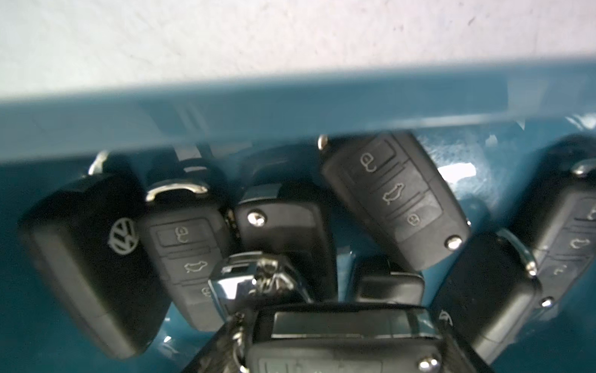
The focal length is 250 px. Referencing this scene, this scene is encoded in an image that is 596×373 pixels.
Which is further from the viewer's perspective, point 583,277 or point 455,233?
point 583,277

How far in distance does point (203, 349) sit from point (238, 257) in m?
0.027

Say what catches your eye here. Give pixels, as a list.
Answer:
- storage box [310, 109]

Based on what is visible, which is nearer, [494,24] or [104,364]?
[494,24]

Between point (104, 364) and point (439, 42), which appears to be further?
point (104, 364)

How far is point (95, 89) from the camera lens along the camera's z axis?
0.089 metres

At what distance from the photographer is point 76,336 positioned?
10.3 cm

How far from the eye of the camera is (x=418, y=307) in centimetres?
7.8

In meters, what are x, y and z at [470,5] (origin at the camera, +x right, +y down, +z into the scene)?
(0.051, -0.050, 0.069)

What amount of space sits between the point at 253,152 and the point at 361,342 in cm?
6.6

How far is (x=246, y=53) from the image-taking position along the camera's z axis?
0.263ft

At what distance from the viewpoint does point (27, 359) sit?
0.090 m

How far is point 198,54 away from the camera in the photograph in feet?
0.267

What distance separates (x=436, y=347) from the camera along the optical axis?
0.235ft

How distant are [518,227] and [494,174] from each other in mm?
25

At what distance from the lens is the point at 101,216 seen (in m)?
0.087

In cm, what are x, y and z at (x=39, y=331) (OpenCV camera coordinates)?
(-8.2, 4.4, 9.3)
